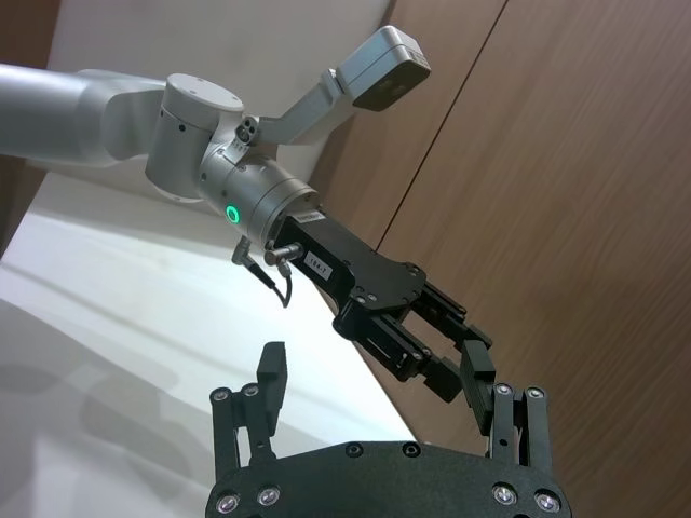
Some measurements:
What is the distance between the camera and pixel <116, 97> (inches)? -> 12.3 in
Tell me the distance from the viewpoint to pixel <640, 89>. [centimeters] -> 41.6 cm
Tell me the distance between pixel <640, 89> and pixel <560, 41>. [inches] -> 5.0 in
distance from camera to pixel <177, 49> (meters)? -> 0.758 m
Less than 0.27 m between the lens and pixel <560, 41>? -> no
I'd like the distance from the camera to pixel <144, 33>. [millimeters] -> 728 mm
